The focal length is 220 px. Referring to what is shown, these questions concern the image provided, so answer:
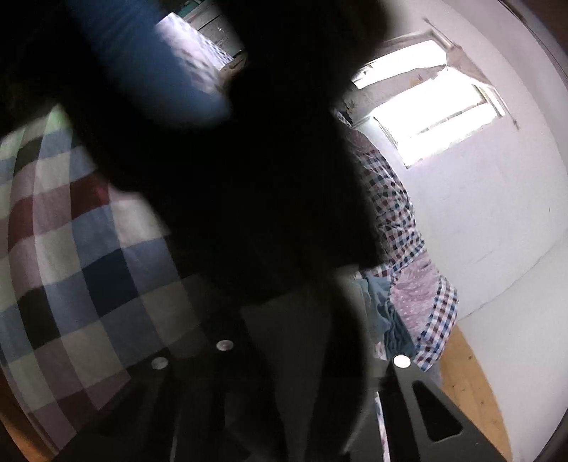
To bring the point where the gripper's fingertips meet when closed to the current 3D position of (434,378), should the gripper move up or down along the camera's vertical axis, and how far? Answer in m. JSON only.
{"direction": "down", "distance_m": 0.551}

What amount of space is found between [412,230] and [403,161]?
0.56 meters

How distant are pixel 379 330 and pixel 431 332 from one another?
0.43 m

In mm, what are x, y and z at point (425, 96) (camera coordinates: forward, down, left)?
(1037, -1087, -1059)

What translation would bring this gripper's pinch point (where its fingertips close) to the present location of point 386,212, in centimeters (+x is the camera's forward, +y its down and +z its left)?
(74.6, -18.7, -46.9)

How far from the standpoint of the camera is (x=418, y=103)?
3.553 feet

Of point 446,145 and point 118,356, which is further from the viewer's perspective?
point 446,145

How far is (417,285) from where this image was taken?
0.81 meters

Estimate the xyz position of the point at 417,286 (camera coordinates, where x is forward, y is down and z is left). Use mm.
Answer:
(807, 173, -597)

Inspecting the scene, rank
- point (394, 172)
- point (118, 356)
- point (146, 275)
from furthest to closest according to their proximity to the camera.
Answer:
point (394, 172) > point (146, 275) > point (118, 356)

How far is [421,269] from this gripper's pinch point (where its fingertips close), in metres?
1.00

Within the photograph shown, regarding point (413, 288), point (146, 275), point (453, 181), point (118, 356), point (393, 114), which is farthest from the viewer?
point (393, 114)

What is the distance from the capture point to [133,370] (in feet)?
0.22

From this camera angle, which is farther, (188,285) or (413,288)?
(413,288)

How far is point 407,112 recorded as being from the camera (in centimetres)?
114.4

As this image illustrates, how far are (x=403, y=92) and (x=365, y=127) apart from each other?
38.1 cm

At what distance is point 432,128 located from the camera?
110.9cm

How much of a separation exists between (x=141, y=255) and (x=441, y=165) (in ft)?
5.18

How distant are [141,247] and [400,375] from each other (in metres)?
0.12

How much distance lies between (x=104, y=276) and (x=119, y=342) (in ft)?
0.10

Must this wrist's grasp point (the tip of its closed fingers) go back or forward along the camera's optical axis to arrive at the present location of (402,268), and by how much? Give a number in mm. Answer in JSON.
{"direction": "forward", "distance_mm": 740}

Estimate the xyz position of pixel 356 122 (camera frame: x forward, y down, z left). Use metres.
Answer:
(1.169, -0.785, -0.483)

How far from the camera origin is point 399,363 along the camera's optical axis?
67 mm

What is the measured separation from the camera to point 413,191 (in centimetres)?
117.5

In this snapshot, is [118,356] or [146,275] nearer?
[118,356]

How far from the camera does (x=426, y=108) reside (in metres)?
1.07

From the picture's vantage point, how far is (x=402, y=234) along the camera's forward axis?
877 mm
